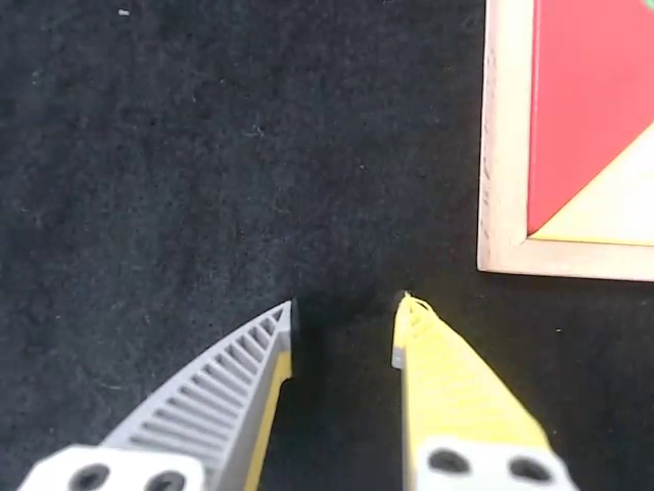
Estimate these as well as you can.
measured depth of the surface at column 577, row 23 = 132 mm
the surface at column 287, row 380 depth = 126 mm
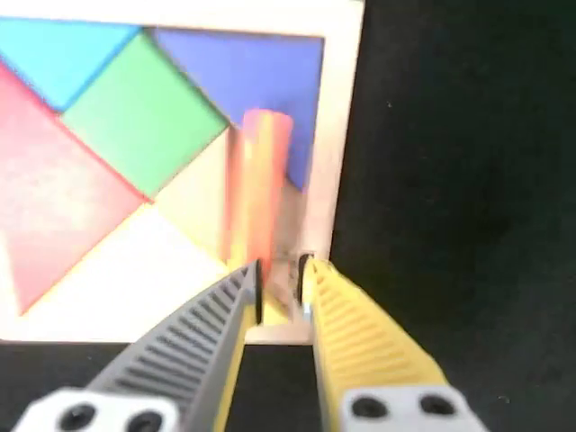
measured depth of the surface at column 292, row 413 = 171 mm
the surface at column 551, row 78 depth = 121 mm
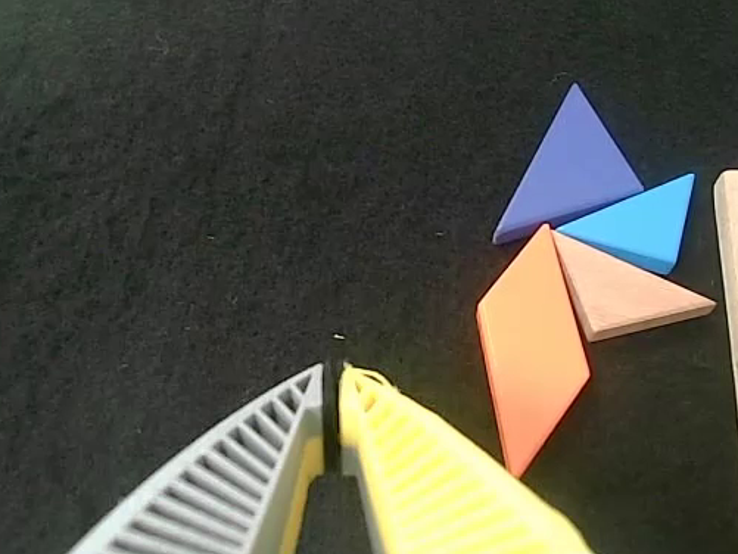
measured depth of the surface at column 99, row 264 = 207 mm
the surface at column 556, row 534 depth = 86 mm
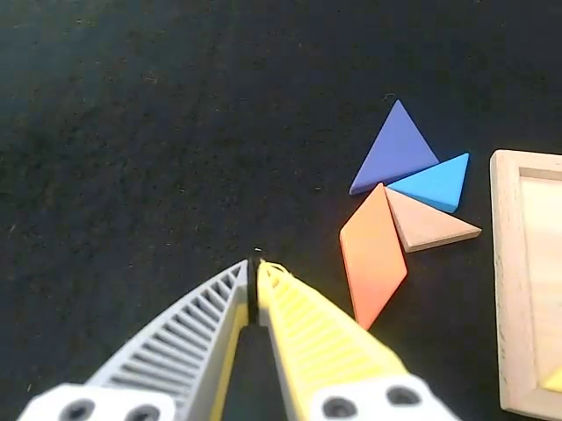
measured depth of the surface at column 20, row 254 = 200 mm
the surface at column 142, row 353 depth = 87 mm
